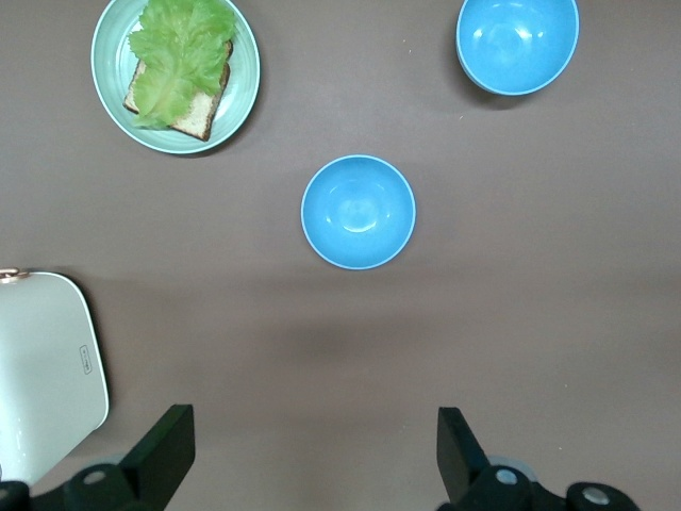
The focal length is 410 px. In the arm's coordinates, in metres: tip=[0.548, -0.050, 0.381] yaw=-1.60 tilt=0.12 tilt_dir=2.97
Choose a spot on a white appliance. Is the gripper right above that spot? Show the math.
White appliance: pixel (44, 373)
Where the gripper would land: (340, 250)
Error right in the image ≈ -0.332 m
Error up in the image ≈ -0.115 m
Image right, in the arm's axes = (cos(yaw), sin(yaw)) = (cos(-1.60), sin(-1.60)) = (-0.029, -1.000)
Image up, in the arm's axes = (-sin(yaw), cos(yaw)) = (1.000, -0.029)
Move = error right × image right + error up × image up = -0.332 × (-0.029, -1.000) + (-0.115) × (1.000, -0.029) = (-0.105, 0.335) m
New position = tip + move = (0.548, -0.050) + (-0.105, 0.335) = (0.443, 0.285) m
Distance to move = √((-0.105)² + 0.335²) = 0.351 m
Lined up (within 0.02 m)? 0.351 ≥ 0.02, so no
